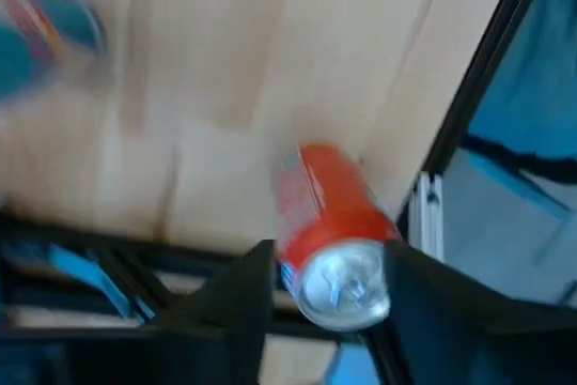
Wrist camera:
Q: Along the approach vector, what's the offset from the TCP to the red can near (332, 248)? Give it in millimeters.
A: about 41 mm
